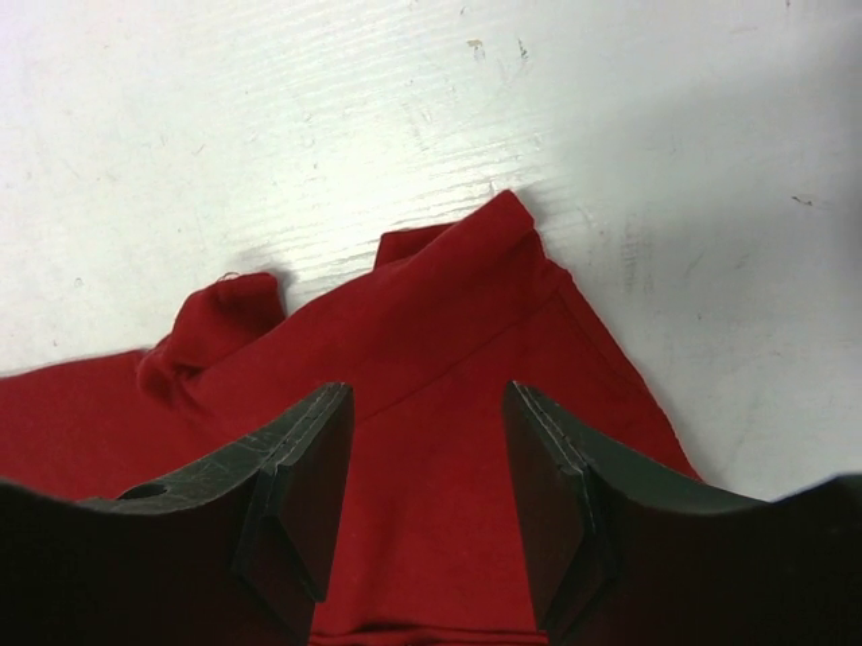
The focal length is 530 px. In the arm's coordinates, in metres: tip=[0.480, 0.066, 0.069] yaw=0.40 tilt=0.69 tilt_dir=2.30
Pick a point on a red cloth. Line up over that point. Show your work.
Red cloth: pixel (462, 310)
Where the gripper would land: (457, 339)
Offset right in the picture ≈ 0.003 m
Offset up in the picture ≈ 0.012 m
Picture right, in the arm's axes = (cos(yaw), sin(yaw)) = (cos(0.40), sin(0.40)) = (0.921, 0.389)
Picture up, in the arm's axes = (-sin(yaw), cos(yaw)) = (-0.389, 0.921)
Move = offset right × picture right + offset up × picture up = 0.003 × (0.921, 0.389) + 0.012 × (-0.389, 0.921) = (-0.002, 0.012) m
New position = tip + move = (0.480, 0.066) + (-0.002, 0.012) = (0.478, 0.078) m
Length of the move = √((-0.002)² + 0.012²) = 0.012 m
Lined up already (within 0.02 m)? 0.012 < 0.02, so yes
